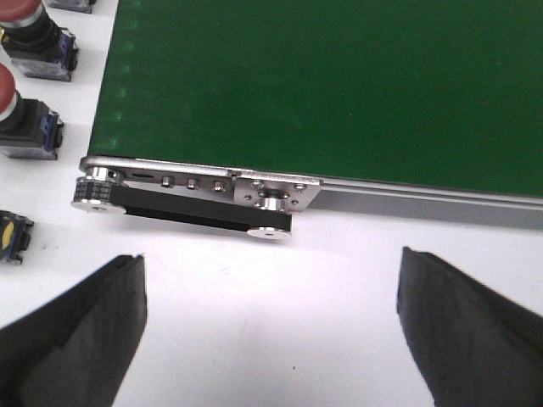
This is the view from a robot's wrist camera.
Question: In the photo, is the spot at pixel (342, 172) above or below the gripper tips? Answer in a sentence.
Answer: In the photo, the spot at pixel (342, 172) is above the gripper tips.

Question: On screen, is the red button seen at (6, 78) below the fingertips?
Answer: No.

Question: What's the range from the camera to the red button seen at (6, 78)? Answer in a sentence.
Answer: The depth of the red button seen at (6, 78) is 22.9 centimeters.

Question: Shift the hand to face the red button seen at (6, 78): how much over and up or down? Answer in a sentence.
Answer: The in-plane displacement between the gripper axis and the red button seen at (6, 78) amounts to 14.2 centimeters left and 4.6 centimeters up.

